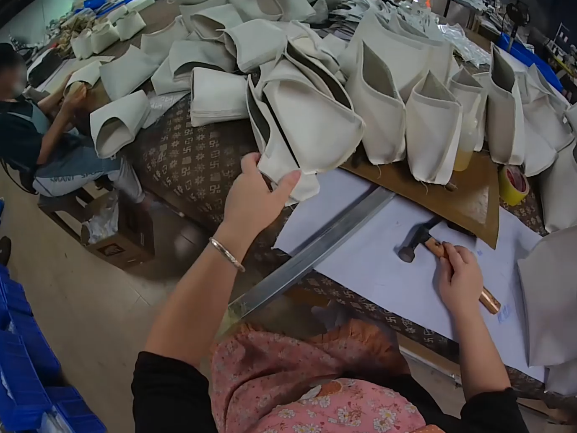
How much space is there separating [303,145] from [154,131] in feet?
1.48

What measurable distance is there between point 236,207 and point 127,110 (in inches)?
20.39

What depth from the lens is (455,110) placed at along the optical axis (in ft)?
1.03

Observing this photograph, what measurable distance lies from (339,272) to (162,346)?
0.30 metres

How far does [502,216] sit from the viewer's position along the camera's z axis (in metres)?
0.46

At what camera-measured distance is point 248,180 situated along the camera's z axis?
333mm

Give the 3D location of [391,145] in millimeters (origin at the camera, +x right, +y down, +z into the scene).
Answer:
(177, -122, 408)

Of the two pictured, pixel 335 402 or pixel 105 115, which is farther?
pixel 105 115

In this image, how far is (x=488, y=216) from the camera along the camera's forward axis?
1.348 feet

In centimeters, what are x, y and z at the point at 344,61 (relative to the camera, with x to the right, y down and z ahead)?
(15.5, -41.3, 59.2)

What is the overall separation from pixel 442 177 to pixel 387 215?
0.424ft

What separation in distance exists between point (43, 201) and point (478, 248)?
1727 millimetres

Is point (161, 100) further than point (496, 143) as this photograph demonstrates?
Yes

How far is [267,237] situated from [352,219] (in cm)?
15.8

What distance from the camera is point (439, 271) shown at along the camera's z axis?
0.40 meters

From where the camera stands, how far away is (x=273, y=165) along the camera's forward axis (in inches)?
14.61

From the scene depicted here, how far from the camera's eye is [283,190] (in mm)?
343

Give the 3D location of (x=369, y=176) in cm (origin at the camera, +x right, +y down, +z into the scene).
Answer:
(15.6, -7.8, 47.7)

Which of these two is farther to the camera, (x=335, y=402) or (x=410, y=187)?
(x=410, y=187)

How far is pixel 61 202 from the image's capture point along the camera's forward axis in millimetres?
922

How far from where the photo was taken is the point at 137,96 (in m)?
0.58

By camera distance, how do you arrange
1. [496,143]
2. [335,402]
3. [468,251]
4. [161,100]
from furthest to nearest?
[161,100] → [496,143] → [468,251] → [335,402]

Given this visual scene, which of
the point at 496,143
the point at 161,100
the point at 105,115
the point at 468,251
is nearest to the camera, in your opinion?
the point at 468,251
